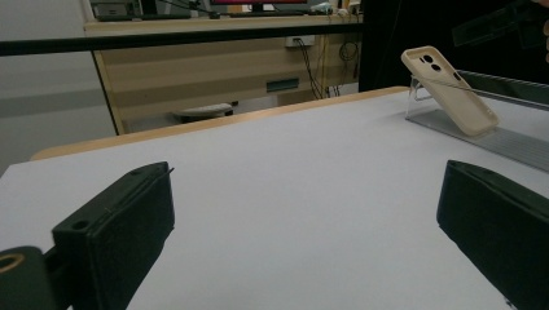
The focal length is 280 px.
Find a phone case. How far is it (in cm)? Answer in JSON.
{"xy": [473, 116], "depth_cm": 40.8}
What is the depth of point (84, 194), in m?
0.296
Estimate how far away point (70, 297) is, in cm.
5.6
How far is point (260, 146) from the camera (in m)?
0.391
